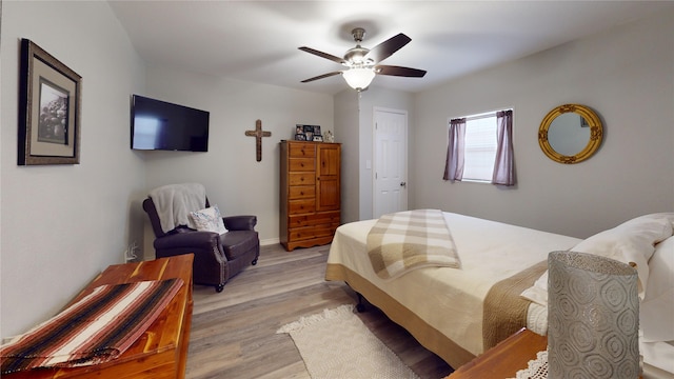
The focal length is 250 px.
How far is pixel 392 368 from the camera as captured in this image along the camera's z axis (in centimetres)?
156

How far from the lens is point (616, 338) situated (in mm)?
493

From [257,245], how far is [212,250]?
28.8 inches

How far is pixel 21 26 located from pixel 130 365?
143 cm

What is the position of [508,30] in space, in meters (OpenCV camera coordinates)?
(1.66, -1.55, 2.41)

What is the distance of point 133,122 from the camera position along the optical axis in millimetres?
2627

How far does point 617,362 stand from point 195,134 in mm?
3925

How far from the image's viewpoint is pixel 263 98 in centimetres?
398

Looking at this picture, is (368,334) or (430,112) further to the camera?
(430,112)

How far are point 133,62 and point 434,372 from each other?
155 inches

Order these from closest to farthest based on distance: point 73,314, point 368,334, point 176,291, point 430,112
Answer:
1. point 73,314
2. point 176,291
3. point 368,334
4. point 430,112

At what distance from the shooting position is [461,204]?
3.85 m

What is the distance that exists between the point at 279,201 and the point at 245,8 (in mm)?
2742

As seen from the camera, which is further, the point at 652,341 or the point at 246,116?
the point at 246,116

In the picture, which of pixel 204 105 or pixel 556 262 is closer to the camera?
pixel 556 262

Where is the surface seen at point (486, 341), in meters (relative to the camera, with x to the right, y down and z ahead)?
(0.69, 0.70, 1.15)

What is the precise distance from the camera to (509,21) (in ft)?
7.45

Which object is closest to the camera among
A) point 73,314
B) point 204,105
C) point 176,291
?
point 73,314

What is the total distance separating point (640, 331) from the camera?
0.83 m

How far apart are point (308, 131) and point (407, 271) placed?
3175 mm

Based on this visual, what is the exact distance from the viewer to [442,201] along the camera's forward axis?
13.5 feet

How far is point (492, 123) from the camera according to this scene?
348 cm

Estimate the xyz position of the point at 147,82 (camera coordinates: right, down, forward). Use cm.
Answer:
(-243, -137, 320)
